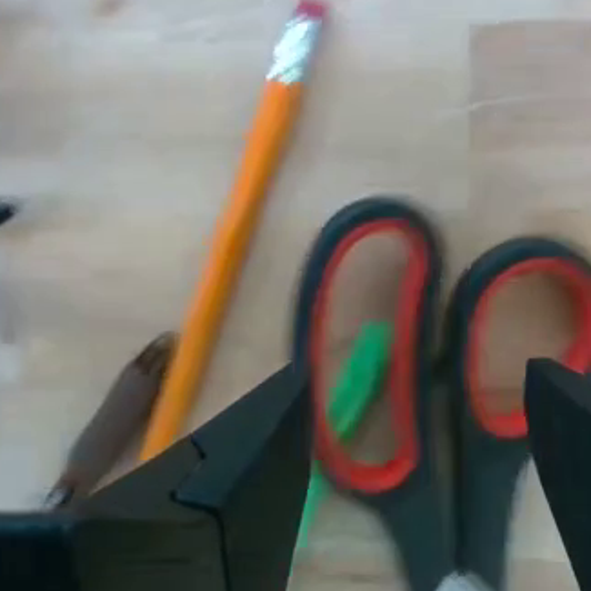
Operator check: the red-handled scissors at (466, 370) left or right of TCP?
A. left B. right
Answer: B
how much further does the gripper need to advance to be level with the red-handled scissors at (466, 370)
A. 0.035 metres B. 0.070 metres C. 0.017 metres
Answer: A
